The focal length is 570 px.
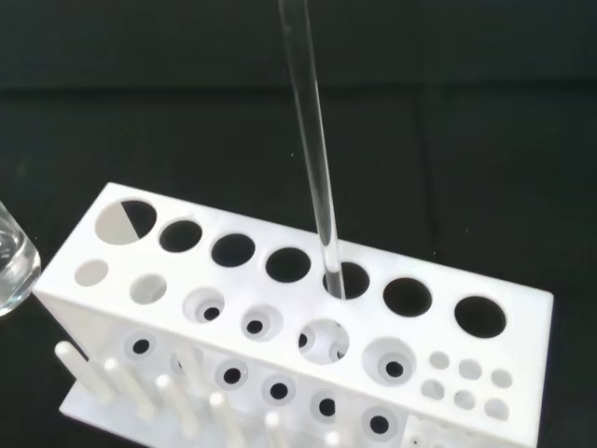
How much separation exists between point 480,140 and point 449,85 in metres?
0.065

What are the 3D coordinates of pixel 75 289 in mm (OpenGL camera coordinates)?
(-105, -30, -265)

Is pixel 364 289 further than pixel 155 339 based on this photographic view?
No

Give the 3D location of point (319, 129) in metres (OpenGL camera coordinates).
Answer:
(0.006, 0.033, -0.196)

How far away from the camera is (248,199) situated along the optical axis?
40.6 centimetres

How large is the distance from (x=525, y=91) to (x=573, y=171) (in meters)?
0.088

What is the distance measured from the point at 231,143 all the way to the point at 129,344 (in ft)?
0.576

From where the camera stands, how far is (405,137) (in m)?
0.436

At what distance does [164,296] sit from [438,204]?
0.212 metres

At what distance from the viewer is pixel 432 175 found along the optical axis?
412 millimetres

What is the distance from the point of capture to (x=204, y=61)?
0.503 meters

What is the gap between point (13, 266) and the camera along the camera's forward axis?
34.9cm

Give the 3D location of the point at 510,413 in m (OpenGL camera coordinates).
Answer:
(0.080, -0.073, -0.221)

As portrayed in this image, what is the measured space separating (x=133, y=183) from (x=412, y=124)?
0.710ft

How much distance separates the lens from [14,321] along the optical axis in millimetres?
356

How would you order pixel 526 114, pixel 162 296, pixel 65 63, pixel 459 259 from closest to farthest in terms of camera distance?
pixel 162 296
pixel 459 259
pixel 526 114
pixel 65 63

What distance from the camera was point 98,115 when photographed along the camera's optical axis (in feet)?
1.531

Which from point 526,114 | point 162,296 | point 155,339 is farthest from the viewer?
point 526,114

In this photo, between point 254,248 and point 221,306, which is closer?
point 254,248

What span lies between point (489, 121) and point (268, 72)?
0.187m

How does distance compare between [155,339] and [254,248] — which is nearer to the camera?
[254,248]

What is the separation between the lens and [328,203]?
22.2 centimetres

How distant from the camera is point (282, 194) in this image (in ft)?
1.337
